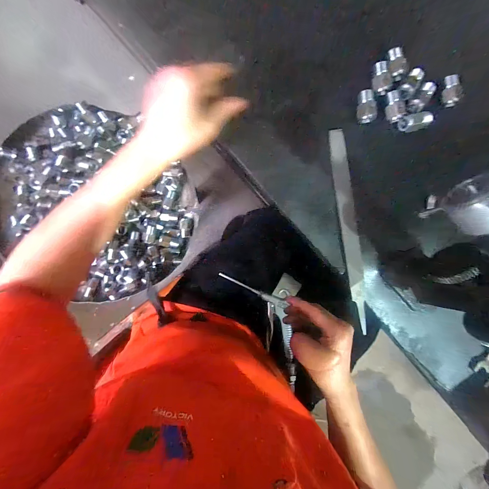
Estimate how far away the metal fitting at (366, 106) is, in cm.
34.2
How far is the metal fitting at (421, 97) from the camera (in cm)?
35.2
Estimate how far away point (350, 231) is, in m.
0.356
